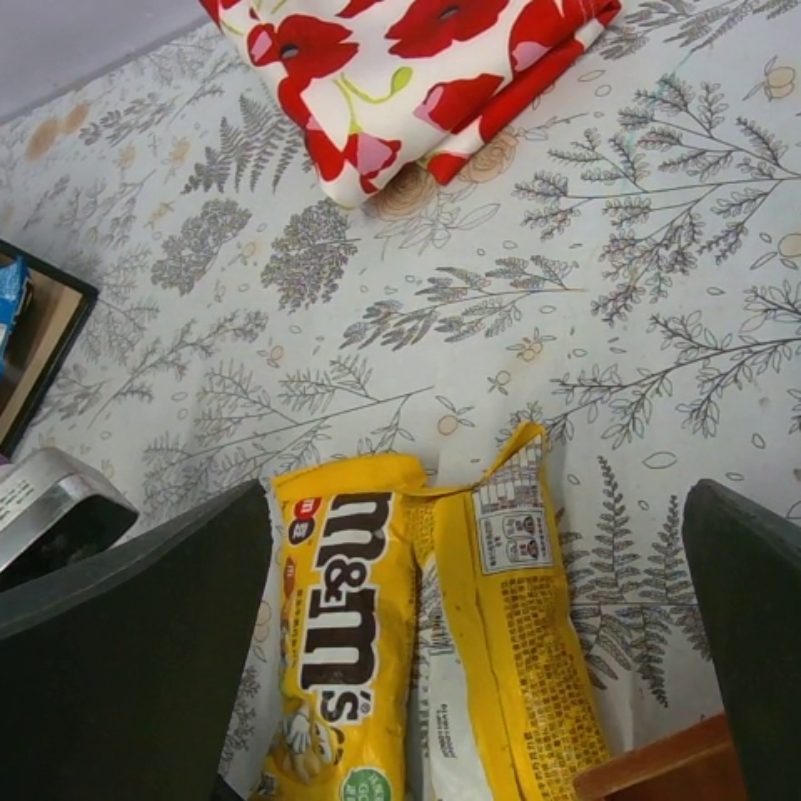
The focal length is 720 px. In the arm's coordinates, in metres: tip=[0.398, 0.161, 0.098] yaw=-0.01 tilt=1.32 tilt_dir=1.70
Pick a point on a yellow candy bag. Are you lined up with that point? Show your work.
Yellow candy bag: pixel (346, 546)
Going straight down, the gripper lands at: (623, 572)
Gap right in the picture ~ -0.092 m
Gap up in the picture ~ 0.014 m
Picture right, in the arm's axes = (cos(yaw), sin(yaw)) = (cos(-0.01), sin(-0.01)) = (1.000, -0.010)
Picture up, in the arm's axes = (-sin(yaw), cos(yaw)) = (0.010, 1.000)
Move = gap right * picture right + gap up * picture up = -0.092 * (1.000, -0.010) + 0.014 * (0.010, 1.000) = (-0.092, 0.015) m
Target = tip + move = (0.398, 0.161) + (-0.092, 0.015) = (0.306, 0.176) m
Distance to move = sqrt((-0.092)**2 + 0.015**2) = 0.093 m
Lined up (within 0.02 m)? 0.093 >= 0.02, so no
